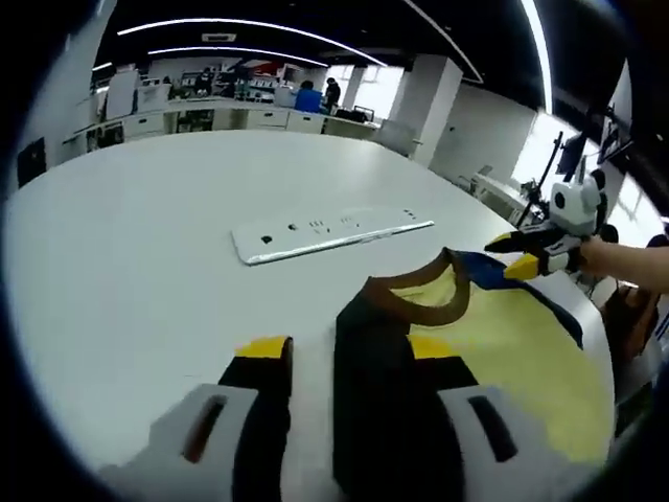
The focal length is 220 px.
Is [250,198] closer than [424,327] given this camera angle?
No

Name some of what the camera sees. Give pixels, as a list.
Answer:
- white table (137, 230)

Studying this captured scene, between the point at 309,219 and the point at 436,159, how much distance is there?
16.774 feet

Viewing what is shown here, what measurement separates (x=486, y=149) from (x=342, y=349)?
5.031m

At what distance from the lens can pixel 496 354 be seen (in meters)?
0.147

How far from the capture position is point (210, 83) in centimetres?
317.3

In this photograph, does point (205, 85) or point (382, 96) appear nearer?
point (205, 85)

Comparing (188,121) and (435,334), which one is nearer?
(435,334)

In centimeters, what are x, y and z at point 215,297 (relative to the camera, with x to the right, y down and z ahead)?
(-9.2, 3.7, 13.5)

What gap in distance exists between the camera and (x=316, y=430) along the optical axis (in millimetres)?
86

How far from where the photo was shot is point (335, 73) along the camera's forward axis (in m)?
5.347

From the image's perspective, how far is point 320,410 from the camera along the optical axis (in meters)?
0.097

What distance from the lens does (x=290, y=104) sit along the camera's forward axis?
2031 mm

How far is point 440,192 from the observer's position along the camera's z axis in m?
0.540

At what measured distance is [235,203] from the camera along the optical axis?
0.237m

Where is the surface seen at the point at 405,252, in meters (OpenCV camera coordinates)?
(0.069, 0.008, 0.249)

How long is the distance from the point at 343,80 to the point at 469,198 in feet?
21.753

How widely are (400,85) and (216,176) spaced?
5.445 m
